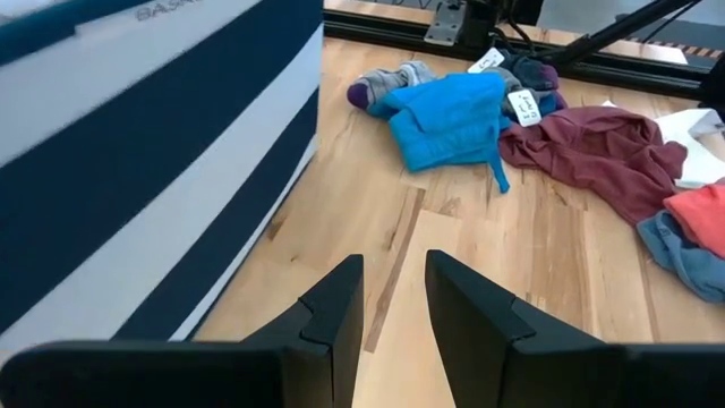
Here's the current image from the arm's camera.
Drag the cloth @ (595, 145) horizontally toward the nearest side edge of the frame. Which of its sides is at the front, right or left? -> right
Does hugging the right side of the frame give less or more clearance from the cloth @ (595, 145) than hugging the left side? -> less
